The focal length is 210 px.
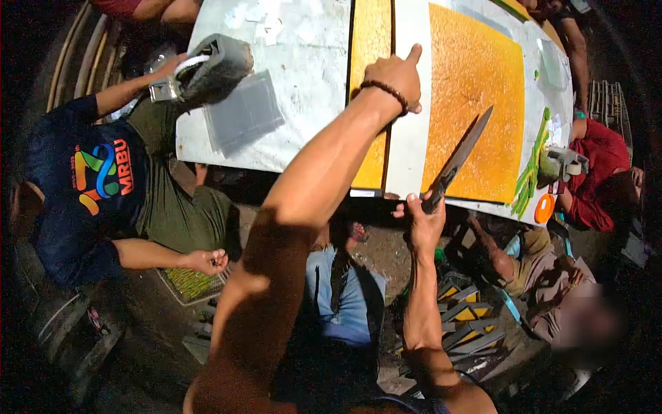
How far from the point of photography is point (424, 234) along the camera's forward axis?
0.348 metres

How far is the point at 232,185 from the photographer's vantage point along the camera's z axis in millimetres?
892

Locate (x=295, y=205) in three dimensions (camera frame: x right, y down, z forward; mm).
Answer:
(-37, -1, 194)

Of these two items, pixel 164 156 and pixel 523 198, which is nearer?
pixel 523 198

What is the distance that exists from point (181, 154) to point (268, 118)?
0.226 meters

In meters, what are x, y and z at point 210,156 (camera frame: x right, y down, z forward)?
(-0.260, -0.103, 0.378)

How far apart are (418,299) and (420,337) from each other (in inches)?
3.37

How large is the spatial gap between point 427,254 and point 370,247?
88.2cm

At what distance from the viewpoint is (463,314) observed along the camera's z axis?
2.547 ft

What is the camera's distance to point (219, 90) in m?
0.328

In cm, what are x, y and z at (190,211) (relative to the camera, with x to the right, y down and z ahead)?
(-44.2, 1.5, 53.5)

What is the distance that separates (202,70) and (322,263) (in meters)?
0.617

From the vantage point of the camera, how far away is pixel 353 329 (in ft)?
1.607

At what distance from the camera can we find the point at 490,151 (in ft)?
1.180

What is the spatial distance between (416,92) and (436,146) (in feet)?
0.524

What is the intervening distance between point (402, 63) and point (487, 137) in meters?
0.262

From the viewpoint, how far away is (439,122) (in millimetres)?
347

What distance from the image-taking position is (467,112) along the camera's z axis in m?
0.336

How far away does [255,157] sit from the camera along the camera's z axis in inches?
15.32
